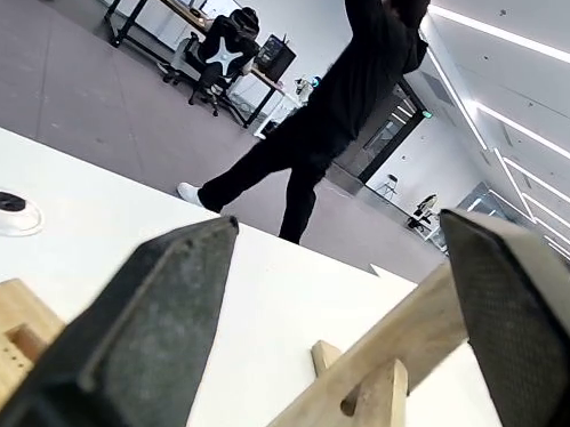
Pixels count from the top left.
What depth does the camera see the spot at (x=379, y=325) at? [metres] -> 0.152
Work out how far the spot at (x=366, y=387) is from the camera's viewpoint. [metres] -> 0.145
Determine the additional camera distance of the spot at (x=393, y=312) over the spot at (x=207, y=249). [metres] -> 0.066
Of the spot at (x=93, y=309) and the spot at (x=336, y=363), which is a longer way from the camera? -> spot at (x=336, y=363)
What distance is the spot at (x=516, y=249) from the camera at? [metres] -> 0.062
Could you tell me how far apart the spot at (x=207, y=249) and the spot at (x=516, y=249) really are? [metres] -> 0.066
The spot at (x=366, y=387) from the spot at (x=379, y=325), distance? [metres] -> 0.026
